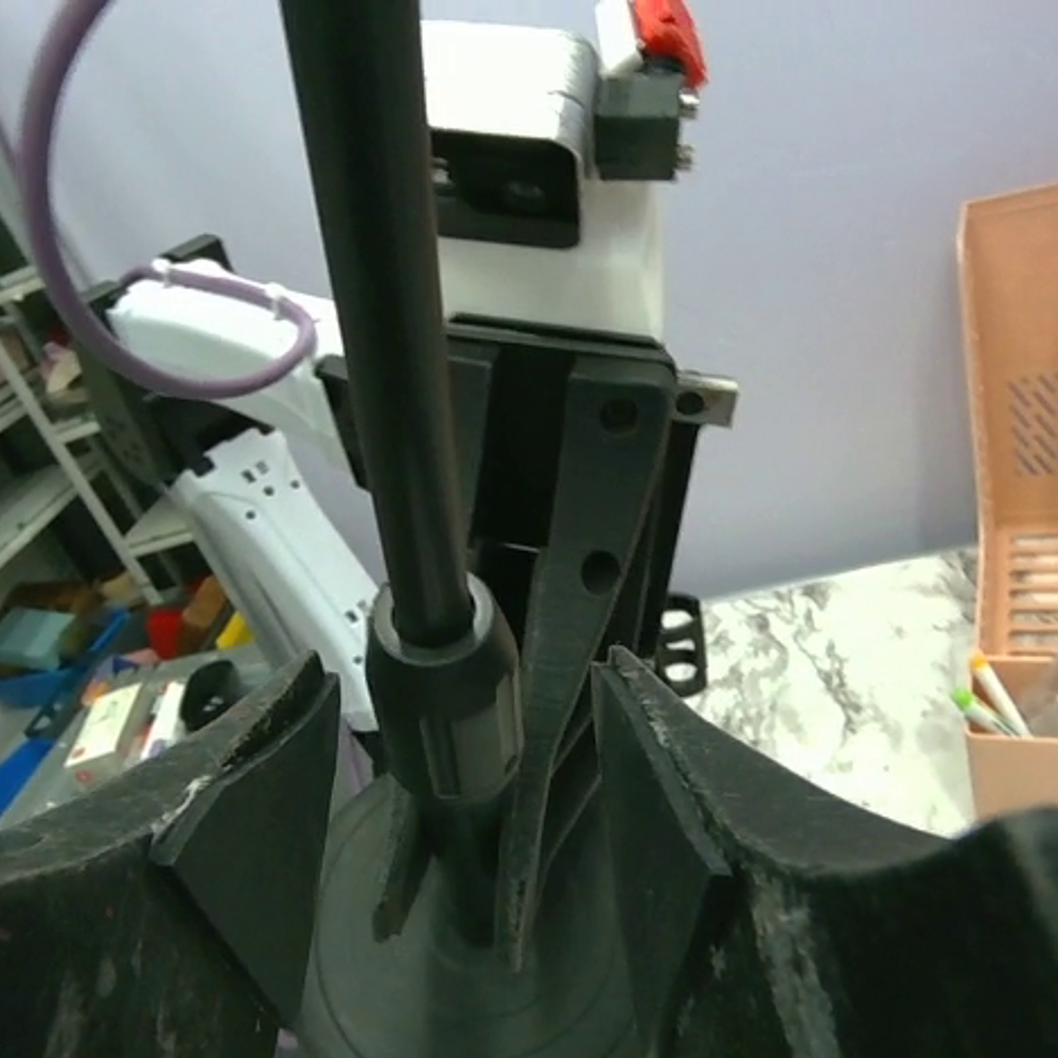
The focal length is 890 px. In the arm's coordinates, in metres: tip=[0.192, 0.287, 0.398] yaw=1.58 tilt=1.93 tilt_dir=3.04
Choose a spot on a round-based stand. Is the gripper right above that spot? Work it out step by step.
Round-based stand: pixel (495, 1036)
Going straight down, the gripper lands at: (503, 757)
Offset right in the picture ≈ -0.030 m
Offset up in the picture ≈ 0.007 m (as if seen from straight overhead; perspective puts the point's pixel below the landing spot)
Picture right, in the arm's axes = (cos(yaw), sin(yaw)) = (cos(1.58), sin(1.58)) = (-0.009, 1.000)
Picture up, in the arm's axes = (-sin(yaw), cos(yaw)) = (-1.000, -0.009)
Move = offset right · picture right + offset up · picture up = -0.030 · (-0.009, 1.000) + 0.007 · (-1.000, -0.009) = (-0.007, -0.030) m
New position = tip + move = (0.192, 0.287) + (-0.007, -0.030) = (0.185, 0.257) m
Distance to move = √((-0.007)² + (-0.030)²) = 0.031 m
Lined up (within 0.02 m)? 0.031 ≥ 0.02, so no
